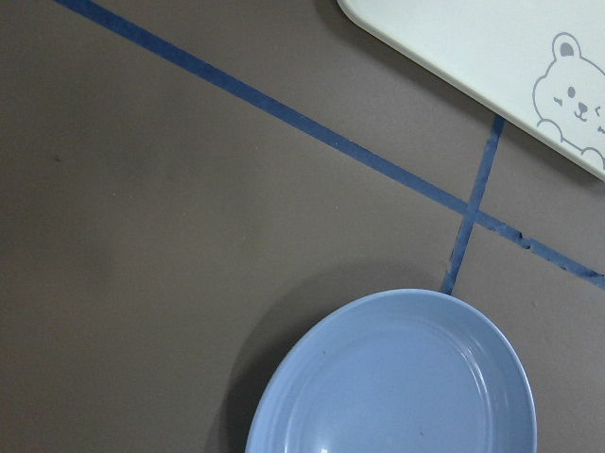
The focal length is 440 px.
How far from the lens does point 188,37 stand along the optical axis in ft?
0.841

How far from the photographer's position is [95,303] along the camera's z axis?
23.4 centimetres

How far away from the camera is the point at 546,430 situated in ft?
1.092

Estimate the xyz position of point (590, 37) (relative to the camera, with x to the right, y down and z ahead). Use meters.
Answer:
(0.238, -0.159, 0.362)

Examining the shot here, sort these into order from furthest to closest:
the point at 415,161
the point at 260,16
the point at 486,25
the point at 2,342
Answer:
the point at 486,25
the point at 415,161
the point at 260,16
the point at 2,342

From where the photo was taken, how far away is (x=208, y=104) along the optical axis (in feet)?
0.847

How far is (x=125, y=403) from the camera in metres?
0.236

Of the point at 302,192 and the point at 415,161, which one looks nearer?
the point at 302,192

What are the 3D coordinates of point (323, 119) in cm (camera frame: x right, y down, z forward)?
(1.3, -7.1, 28.2)

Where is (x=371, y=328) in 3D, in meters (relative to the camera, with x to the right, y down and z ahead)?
(0.044, 0.063, 0.278)

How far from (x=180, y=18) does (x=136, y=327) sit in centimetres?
17.8

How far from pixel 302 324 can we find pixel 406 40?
202mm

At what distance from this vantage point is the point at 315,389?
0.266 m

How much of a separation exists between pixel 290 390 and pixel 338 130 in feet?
0.535

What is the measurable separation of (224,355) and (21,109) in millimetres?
170

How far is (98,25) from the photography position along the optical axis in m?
0.240

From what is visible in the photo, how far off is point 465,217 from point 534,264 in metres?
0.073

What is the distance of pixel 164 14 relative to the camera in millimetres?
252

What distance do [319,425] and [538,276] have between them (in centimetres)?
20.2

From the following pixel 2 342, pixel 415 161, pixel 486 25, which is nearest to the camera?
pixel 2 342

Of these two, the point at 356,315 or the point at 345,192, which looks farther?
the point at 345,192

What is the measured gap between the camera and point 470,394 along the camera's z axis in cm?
30.6

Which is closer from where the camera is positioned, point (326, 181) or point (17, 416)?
point (17, 416)
